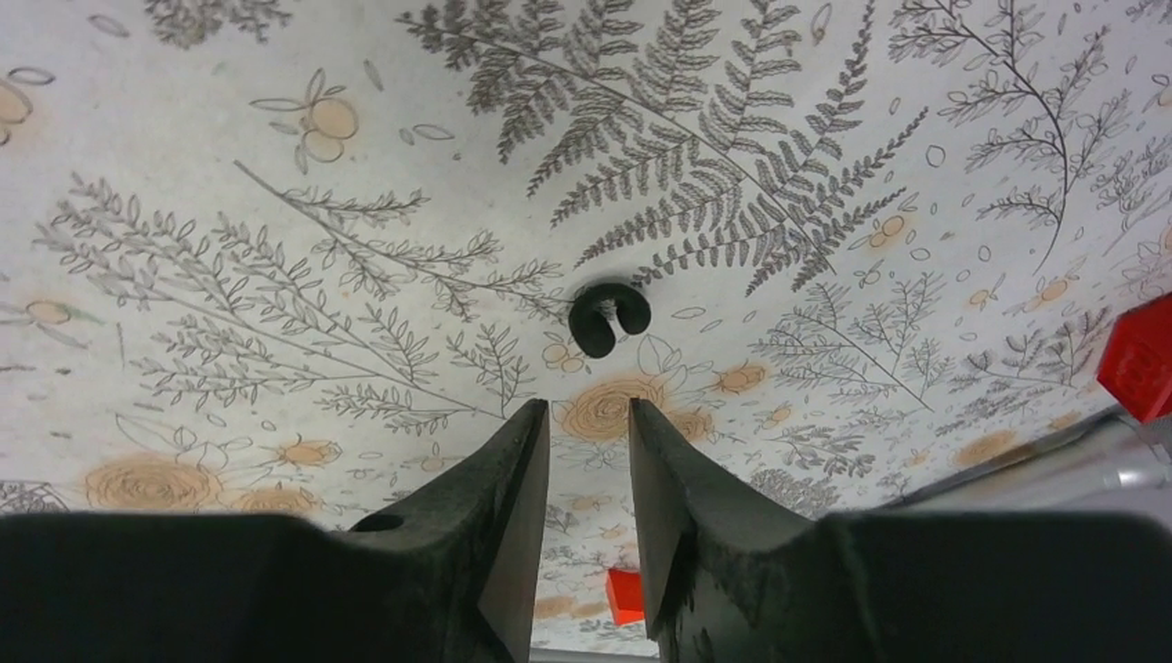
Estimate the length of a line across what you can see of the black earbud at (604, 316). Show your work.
True size ≈ 2.7 cm
Edges: (572, 337), (641, 293)
Size in pixels = √((641 - 572)² + (337 - 293)²) = 82 px
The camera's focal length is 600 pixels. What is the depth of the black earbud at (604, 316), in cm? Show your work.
Distance from the camera = focal length × true size / size in pixels = 600 × 2.7 / 82 = 19.8 cm
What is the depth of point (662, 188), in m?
0.170
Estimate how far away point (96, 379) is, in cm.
17.1
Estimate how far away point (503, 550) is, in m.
0.077
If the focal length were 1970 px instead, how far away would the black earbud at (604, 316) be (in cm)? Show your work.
Distance from the camera = focal length × true size / size in pixels = 1970 × 2.7 / 82 = 64.9 cm
